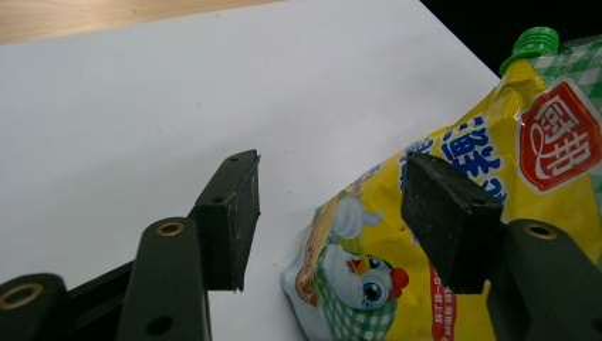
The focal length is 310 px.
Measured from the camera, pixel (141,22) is 31.4 centimetres away.
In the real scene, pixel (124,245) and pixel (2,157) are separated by 9.5 centimetres, point to point.
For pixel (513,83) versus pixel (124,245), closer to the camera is pixel (513,83).
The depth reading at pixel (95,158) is 21.6 centimetres.
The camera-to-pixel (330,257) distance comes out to 17.8 centimetres.
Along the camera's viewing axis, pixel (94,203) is 20.1 centimetres out.
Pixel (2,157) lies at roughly 19.4 centimetres from the camera.
